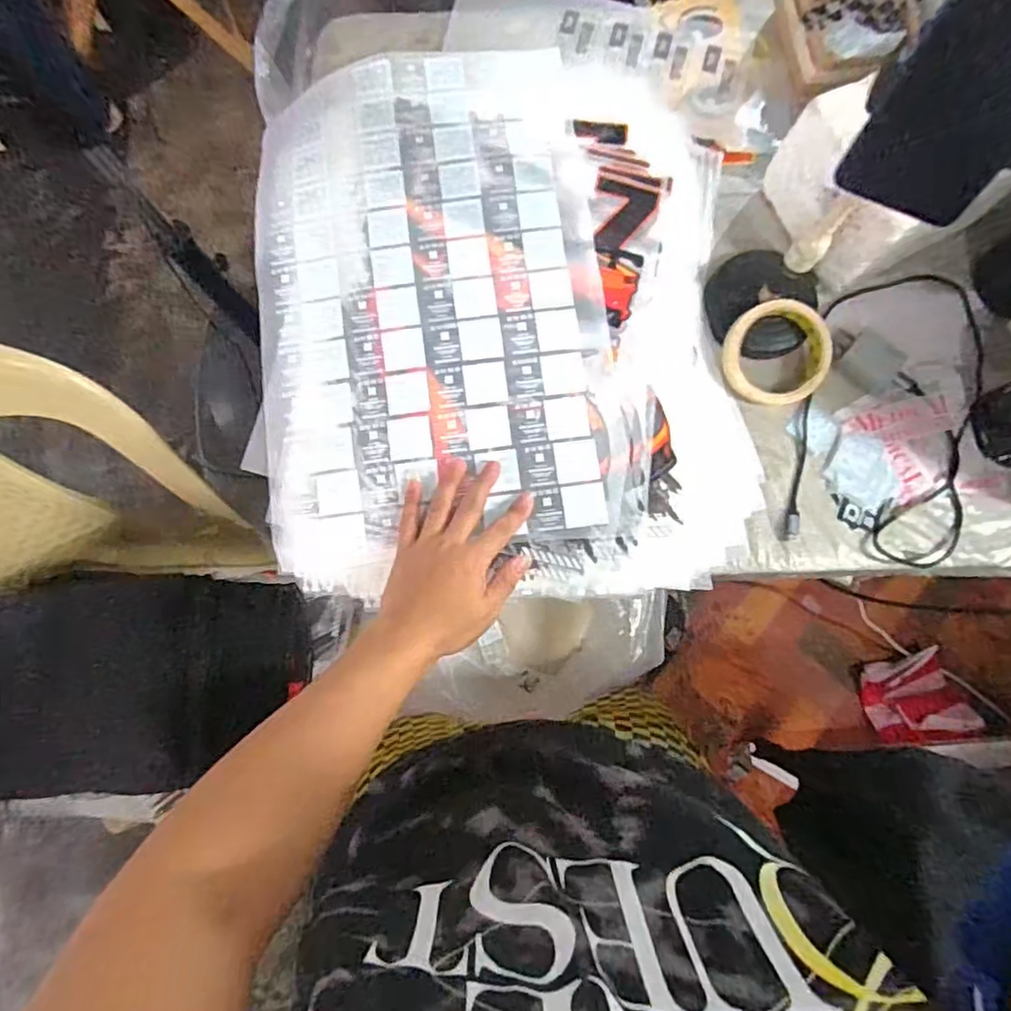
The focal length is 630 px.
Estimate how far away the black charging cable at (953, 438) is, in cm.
59.4
